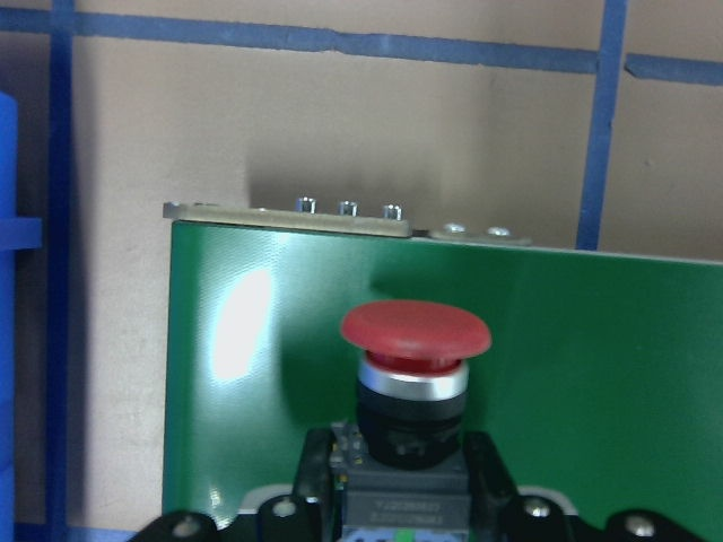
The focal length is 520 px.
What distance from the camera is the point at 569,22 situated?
0.746 ft

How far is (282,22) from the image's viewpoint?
0.228 metres

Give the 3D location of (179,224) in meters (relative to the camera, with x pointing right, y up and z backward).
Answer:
(-0.060, 0.016, -0.170)

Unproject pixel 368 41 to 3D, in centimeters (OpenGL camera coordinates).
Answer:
(0.2, 10.1, -22.9)

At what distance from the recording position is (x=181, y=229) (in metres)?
0.169

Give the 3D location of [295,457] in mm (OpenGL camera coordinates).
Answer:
(-23, -62, -177)

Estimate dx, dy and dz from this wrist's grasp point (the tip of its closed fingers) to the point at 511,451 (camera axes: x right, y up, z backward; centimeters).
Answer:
(3.7, -0.3, -1.6)

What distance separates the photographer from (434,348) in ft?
0.435

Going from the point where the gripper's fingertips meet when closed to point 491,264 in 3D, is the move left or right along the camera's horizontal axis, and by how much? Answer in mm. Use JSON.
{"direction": "right", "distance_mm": 29}

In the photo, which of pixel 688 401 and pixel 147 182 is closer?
pixel 688 401

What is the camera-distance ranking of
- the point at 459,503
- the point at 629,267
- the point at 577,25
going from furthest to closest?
1. the point at 577,25
2. the point at 629,267
3. the point at 459,503

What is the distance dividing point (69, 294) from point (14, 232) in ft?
0.125

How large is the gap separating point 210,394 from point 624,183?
0.195 meters

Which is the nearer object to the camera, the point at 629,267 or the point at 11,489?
the point at 629,267

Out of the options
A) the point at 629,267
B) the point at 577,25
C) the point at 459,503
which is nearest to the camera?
the point at 459,503

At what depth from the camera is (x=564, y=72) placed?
0.753ft

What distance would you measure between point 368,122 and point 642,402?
154 millimetres

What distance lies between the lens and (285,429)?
17.6 cm

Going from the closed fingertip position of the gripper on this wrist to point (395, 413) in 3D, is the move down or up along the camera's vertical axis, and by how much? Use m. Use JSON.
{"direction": "up", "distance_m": 0.021}

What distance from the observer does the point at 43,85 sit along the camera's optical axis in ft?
0.759

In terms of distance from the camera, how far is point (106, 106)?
232mm

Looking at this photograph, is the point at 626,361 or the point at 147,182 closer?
the point at 626,361

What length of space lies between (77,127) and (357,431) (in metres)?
0.188

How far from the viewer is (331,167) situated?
0.769ft

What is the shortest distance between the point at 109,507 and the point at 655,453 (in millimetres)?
241

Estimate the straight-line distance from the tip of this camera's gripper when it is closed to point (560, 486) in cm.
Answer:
5.9

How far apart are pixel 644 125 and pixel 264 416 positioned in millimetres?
202
